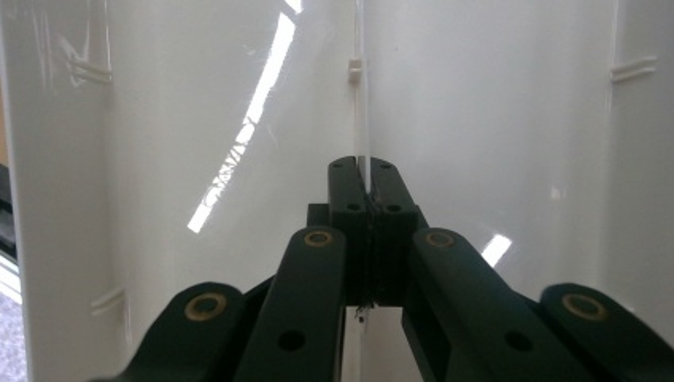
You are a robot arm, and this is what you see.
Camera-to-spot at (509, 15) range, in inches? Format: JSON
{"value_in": 6.4}

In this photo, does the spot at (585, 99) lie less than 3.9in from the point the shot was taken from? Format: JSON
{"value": false}

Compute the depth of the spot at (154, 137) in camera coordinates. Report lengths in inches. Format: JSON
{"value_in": 6.9}

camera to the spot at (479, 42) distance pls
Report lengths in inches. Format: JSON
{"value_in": 6.4}

